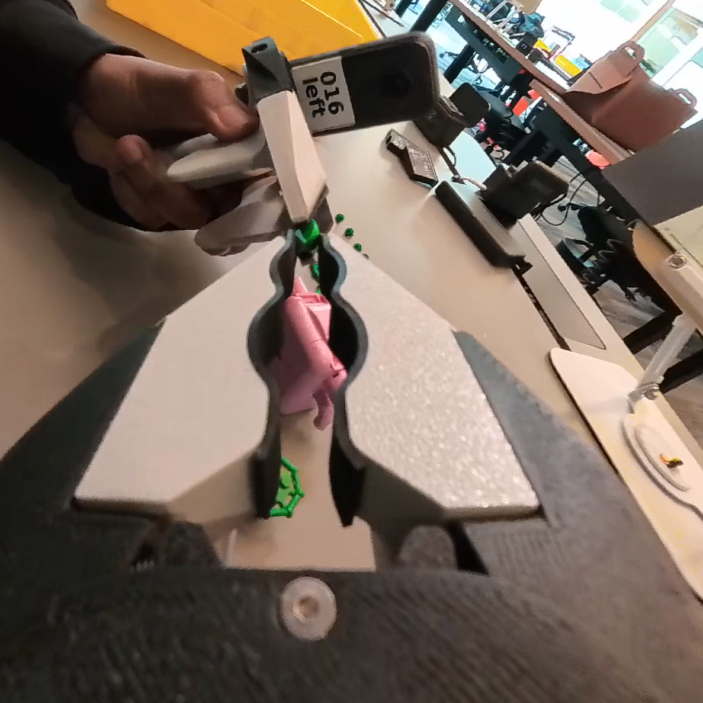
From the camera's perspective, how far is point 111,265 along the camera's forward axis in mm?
248

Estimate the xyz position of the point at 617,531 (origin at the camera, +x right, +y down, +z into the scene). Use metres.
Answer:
(0.033, 0.021, 0.069)

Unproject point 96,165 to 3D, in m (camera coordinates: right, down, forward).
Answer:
(-0.142, -0.104, 0.238)

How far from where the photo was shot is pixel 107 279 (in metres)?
0.240

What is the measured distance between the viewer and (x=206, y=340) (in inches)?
3.53

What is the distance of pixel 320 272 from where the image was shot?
0.126m

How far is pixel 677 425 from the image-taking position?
0.589 meters

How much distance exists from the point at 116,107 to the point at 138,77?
2.1 cm

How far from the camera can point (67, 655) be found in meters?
0.049

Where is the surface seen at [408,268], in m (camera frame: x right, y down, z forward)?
(0.050, -0.083, 0.443)

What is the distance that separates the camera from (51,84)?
21.6 centimetres

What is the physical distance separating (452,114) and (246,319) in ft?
2.392

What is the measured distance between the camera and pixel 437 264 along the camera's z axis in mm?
482

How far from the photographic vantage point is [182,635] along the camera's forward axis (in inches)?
2.03

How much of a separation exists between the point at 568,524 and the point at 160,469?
0.055 meters

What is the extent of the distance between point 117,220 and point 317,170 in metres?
0.162
